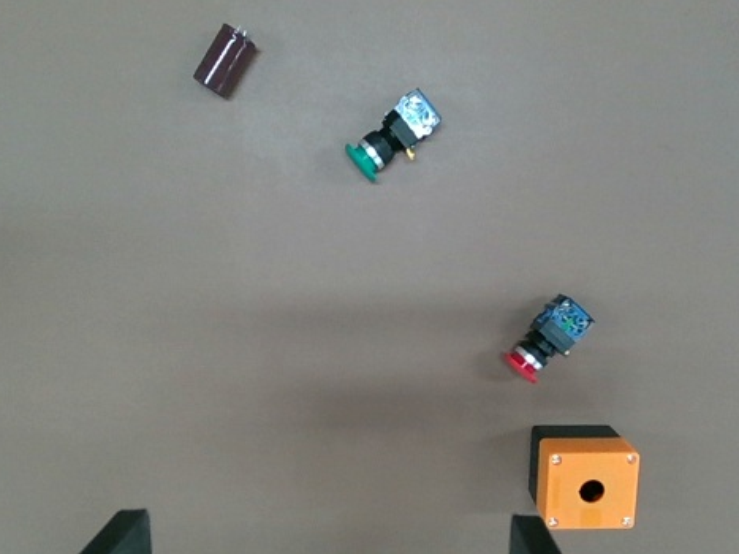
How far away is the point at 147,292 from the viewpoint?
55.9 centimetres

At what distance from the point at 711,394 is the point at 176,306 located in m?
0.502

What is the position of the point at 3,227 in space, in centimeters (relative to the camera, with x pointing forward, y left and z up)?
(55.3, 32.9, 4.5)

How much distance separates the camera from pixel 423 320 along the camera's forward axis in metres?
0.556

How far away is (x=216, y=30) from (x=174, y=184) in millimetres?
134

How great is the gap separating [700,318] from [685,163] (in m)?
0.140

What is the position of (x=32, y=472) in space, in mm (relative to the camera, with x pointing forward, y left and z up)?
(587, 328, -191)

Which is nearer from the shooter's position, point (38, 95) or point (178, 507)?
point (38, 95)

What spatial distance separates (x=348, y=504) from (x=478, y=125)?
0.372 metres

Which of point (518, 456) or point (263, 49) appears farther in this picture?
point (518, 456)

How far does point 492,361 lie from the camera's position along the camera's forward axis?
0.560 meters

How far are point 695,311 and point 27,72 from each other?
0.625 m

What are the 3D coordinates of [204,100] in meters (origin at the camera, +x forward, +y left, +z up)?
(0.533, 0.141, 0.151)

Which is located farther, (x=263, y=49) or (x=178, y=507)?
(x=178, y=507)

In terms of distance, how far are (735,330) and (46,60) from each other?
0.654m

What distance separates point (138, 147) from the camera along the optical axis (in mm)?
540

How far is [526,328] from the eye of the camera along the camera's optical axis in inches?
21.84

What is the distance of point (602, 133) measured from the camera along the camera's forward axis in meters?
0.529

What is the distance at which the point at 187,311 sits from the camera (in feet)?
1.838

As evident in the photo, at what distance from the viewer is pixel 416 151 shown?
1.753 feet

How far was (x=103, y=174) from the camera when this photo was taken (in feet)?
1.786
